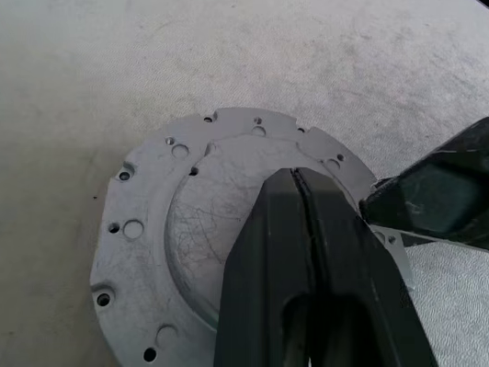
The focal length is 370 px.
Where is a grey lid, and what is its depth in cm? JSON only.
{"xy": [189, 221], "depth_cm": 9.2}
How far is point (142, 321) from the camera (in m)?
0.080
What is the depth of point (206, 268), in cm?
8.7
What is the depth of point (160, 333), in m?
0.080
